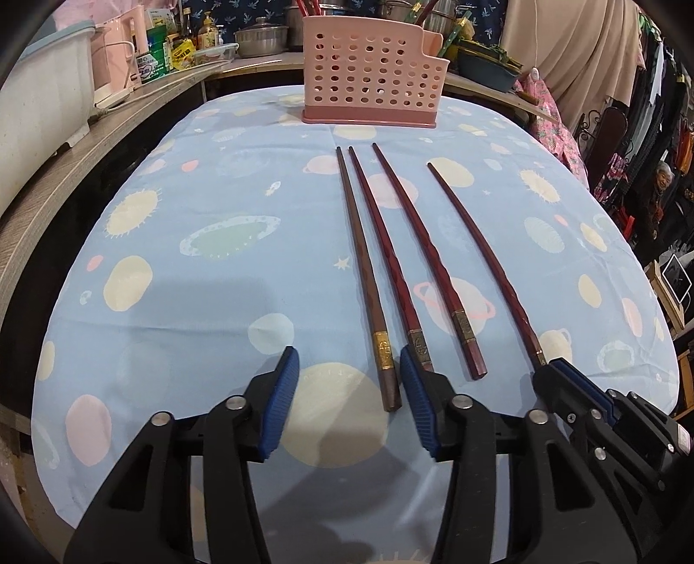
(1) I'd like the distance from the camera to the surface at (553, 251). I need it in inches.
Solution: 7.4 inches
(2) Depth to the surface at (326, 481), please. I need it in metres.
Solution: 0.093 metres
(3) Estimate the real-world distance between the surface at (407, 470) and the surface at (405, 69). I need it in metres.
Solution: 0.377 metres
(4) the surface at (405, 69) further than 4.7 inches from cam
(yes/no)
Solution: yes
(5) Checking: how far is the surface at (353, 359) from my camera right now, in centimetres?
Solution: 12.8 centimetres
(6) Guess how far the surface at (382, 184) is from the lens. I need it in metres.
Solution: 0.215 metres
